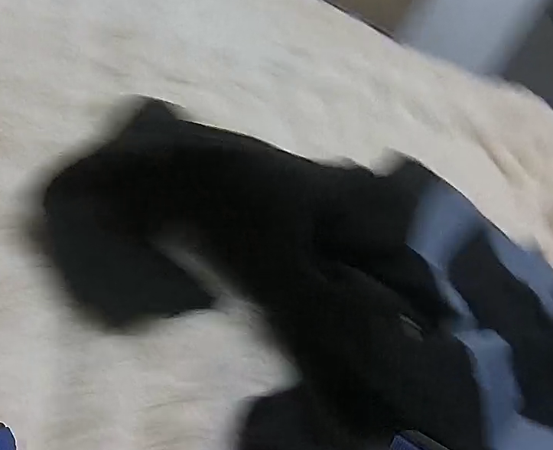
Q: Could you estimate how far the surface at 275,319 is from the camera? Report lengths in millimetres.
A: 293mm
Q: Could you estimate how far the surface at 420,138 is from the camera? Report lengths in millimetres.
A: 679mm
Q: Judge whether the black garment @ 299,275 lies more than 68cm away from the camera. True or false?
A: False
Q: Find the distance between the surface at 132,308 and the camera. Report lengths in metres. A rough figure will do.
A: 0.26m
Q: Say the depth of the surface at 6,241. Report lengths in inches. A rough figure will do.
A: 10in
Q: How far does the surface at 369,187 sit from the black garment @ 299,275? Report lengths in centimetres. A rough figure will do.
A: 7cm
